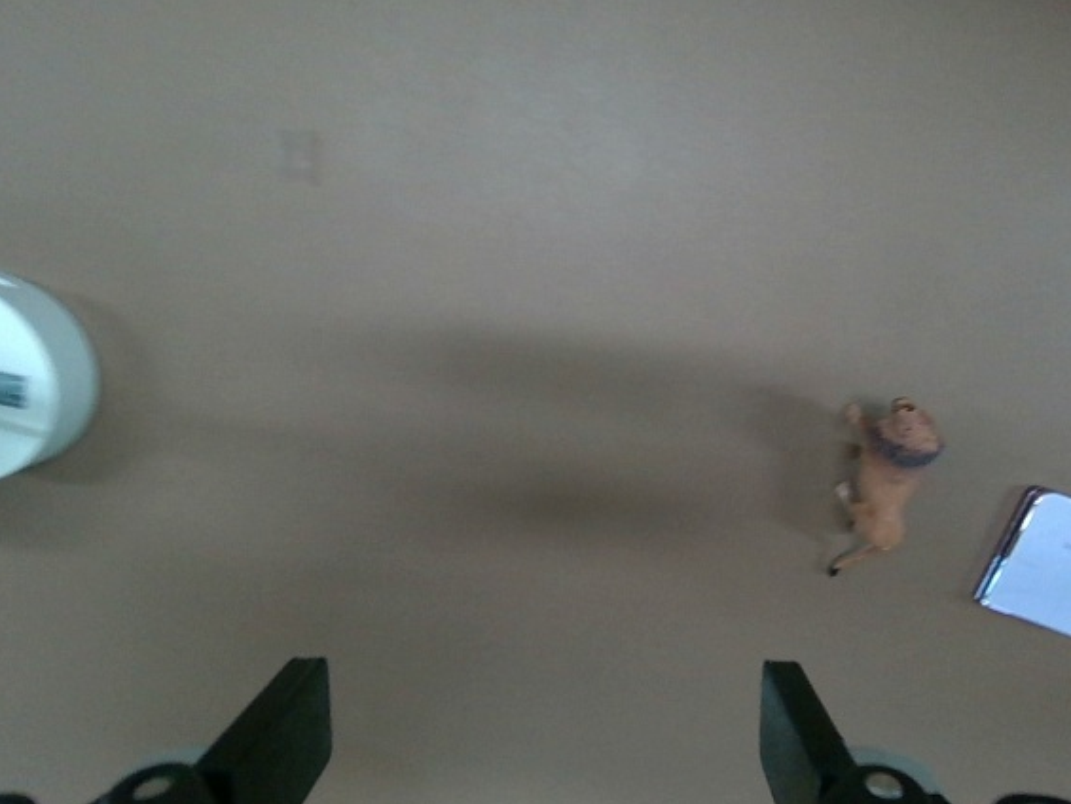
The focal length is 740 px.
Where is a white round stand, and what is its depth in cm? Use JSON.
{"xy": [38, 357], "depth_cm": 39.4}
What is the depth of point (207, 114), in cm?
40.2
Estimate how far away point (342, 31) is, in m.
0.395
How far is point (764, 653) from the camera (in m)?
0.486
